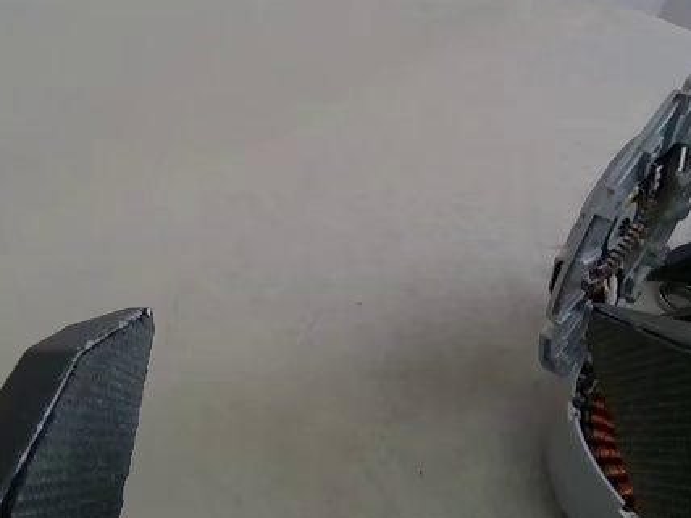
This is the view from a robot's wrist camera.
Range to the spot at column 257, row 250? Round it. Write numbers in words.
Twenty-eight centimetres

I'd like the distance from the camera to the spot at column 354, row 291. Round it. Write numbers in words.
Twenty-seven centimetres

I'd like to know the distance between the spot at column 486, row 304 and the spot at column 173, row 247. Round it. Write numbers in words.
Thirteen centimetres

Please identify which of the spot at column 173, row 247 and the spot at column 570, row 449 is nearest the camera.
The spot at column 570, row 449

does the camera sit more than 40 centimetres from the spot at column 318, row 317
No

